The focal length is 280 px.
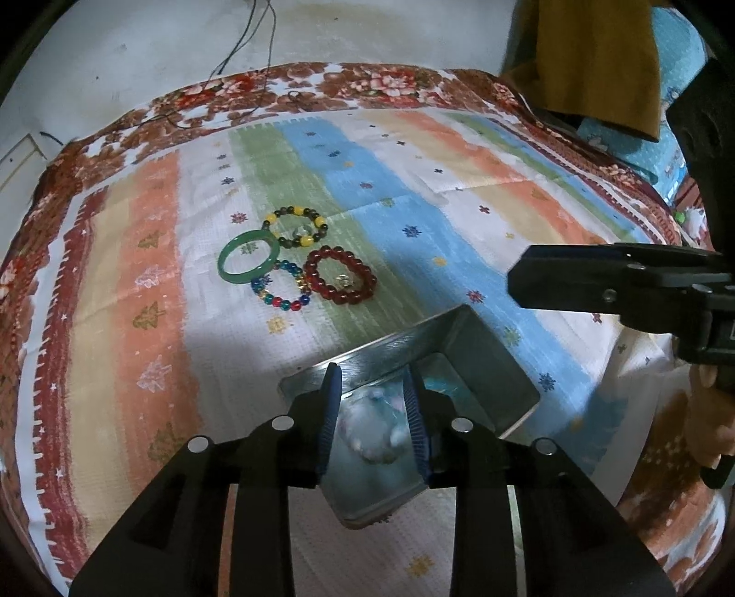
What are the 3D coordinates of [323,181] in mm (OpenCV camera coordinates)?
(-73, -184, 394)

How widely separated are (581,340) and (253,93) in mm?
996

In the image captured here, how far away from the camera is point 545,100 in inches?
32.48

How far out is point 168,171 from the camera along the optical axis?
1.284 ft

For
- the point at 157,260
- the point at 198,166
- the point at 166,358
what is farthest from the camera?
the point at 198,166

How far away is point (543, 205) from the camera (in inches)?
17.59

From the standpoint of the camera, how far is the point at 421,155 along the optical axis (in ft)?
1.583

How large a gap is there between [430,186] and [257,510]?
451 millimetres

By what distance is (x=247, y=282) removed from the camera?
270 millimetres

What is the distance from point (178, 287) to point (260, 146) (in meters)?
0.350

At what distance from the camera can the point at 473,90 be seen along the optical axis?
2.893 feet

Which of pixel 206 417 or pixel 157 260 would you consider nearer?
pixel 206 417

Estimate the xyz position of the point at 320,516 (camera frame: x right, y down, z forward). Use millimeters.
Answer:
(-36, 149, 153)

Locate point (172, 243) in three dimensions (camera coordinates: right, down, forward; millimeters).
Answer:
(-256, -77, 291)

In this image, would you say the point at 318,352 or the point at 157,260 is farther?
the point at 157,260

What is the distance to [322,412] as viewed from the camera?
87 mm

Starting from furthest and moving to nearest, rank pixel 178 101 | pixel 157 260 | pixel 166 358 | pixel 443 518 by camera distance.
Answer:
pixel 178 101 > pixel 157 260 > pixel 166 358 > pixel 443 518

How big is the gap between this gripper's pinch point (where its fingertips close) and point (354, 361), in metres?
0.047

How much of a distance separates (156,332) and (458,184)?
0.479 metres

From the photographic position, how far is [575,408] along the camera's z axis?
21.6 centimetres

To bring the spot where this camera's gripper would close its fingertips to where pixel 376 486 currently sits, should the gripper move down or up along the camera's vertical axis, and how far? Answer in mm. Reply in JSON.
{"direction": "down", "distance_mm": 96}

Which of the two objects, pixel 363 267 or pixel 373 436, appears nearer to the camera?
pixel 373 436

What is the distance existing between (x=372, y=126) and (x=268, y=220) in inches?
15.90

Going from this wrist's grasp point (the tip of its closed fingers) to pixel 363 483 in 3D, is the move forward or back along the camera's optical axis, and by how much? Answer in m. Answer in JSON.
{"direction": "forward", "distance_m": 0.042}

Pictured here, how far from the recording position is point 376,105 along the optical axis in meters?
0.680

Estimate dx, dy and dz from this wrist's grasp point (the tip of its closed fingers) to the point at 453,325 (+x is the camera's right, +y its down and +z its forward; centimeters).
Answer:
(6.3, -1.8, 8.1)

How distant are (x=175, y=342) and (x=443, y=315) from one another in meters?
0.236
